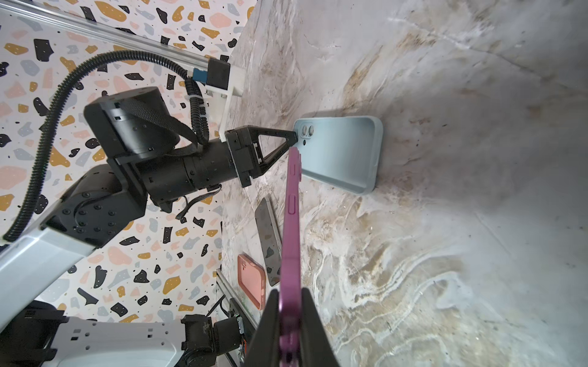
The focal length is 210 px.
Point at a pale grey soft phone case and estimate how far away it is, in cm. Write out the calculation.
Pixel: (340, 143)
Edges: (338, 117), (338, 187)
Span in pixels = 187 - 117 = 70 px
True span ≈ 7.8 cm
Depth = focal length × true span / span in pixels = 210 × 7.8 / 70 = 23.4 cm
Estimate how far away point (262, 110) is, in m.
0.45
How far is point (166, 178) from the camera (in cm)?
24.5
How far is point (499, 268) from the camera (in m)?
0.13
